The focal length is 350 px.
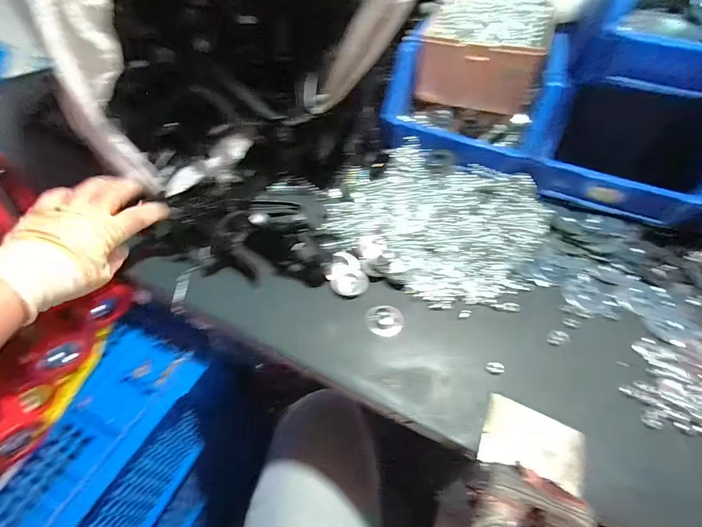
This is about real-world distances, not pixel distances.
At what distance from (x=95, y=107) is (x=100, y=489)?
1.215ft

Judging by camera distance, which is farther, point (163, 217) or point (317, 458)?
point (317, 458)

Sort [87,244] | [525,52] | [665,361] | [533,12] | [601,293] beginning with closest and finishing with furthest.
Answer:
[87,244]
[665,361]
[601,293]
[525,52]
[533,12]

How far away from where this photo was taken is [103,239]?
0.321 meters

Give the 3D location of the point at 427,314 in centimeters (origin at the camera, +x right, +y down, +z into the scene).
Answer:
(8.1, 5.4, 37.4)

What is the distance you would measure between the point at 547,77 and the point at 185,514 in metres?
0.787

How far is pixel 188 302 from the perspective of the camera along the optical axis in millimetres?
376

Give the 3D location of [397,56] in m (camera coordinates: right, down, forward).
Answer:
(0.059, -0.265, 0.448)

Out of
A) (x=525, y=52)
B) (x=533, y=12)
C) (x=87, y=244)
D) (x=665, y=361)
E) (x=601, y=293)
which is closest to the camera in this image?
(x=87, y=244)

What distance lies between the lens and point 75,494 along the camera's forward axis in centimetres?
32.1

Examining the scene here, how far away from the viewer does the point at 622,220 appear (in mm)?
445

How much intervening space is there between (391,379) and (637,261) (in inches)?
13.39

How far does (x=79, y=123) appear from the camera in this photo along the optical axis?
1.169 ft

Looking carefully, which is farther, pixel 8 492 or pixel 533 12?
pixel 533 12

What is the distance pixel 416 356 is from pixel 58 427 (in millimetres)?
378

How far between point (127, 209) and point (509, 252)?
429 millimetres

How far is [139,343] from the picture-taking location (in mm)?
424

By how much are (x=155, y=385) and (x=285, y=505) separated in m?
0.195

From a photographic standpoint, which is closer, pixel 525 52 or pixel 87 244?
pixel 87 244

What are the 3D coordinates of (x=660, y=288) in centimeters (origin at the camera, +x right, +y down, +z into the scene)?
(35.8, 2.9, 40.6)

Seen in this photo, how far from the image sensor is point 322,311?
379 millimetres

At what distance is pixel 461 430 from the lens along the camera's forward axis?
29.9 cm

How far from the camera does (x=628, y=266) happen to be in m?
0.424
